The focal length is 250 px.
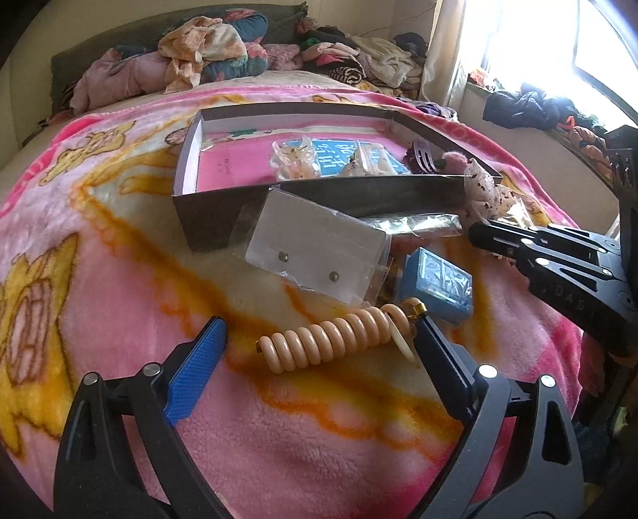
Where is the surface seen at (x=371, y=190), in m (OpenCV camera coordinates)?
(0.034, -0.041, 0.151)

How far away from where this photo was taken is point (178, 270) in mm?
125

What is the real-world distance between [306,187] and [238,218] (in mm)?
41

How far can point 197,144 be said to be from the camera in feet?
0.737

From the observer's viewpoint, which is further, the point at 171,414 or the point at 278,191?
the point at 278,191

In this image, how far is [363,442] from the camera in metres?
0.079

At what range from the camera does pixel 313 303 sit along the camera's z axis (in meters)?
0.120

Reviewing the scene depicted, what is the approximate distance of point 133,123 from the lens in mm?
325

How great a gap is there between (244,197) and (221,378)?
0.090m

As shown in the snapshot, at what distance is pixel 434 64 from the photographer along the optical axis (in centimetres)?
125.1

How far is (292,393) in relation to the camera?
0.300 feet

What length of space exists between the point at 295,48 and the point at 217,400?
6.200 ft

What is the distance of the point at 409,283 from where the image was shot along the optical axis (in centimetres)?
11.6

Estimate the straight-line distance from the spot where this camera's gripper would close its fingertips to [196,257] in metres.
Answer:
0.079

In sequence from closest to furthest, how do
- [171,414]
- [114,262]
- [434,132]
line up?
[171,414] → [114,262] → [434,132]

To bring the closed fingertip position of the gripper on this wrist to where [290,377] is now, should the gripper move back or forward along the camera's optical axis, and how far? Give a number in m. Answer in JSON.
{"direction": "back", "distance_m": 0.035}

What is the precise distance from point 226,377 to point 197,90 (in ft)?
3.197

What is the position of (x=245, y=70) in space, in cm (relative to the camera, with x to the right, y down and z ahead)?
(-33.7, -85.3, 87.0)

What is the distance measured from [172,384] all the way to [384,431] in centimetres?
8.6

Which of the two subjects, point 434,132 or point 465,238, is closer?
point 465,238

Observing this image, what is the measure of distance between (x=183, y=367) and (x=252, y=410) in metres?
0.035

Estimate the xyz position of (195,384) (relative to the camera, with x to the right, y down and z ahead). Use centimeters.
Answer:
(-4.6, 4.9, 7.4)

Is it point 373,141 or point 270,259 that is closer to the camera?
point 270,259

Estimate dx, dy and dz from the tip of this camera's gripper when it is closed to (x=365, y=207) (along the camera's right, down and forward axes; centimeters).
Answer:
(3.2, -6.6, 2.9)

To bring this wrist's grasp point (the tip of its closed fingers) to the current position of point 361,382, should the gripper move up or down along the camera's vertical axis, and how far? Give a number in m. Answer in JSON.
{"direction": "down", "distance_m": 0.023}

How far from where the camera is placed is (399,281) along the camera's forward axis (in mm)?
130

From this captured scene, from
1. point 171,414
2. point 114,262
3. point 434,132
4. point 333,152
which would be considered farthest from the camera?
point 434,132
